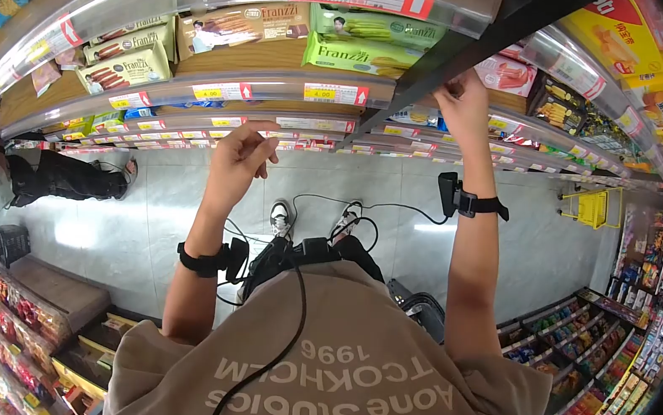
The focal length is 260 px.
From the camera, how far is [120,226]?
128.7 cm

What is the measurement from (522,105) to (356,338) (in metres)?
0.501

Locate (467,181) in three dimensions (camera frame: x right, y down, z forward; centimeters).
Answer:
(19.8, -3.6, 33.8)

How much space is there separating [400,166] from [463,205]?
3.745 feet

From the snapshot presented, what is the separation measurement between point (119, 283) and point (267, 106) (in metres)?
1.781

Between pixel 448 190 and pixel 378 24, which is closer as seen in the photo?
pixel 378 24

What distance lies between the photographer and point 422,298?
1.124m

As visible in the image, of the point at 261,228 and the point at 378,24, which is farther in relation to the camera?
the point at 261,228

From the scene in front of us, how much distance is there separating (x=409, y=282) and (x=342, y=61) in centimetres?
155.2

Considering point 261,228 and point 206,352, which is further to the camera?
point 261,228

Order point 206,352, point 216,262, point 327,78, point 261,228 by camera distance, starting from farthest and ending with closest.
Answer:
point 261,228 → point 216,262 → point 327,78 → point 206,352

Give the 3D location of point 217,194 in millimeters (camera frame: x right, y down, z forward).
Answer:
(-149, -16, 315)

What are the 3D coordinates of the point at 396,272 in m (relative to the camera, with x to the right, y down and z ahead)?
(0.412, 0.404, 1.550)

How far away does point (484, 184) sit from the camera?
31.8 centimetres

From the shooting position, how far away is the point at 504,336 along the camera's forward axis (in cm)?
147.7

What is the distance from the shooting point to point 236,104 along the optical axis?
54.8cm

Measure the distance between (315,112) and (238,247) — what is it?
1.167ft

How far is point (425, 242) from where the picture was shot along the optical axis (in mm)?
1577

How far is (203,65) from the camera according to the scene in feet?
1.013

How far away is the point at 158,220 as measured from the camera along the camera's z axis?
1.395m

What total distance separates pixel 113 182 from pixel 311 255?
1.389m

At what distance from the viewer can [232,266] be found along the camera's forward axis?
0.391 metres

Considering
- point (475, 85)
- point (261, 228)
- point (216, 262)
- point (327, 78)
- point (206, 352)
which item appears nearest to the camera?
point (206, 352)
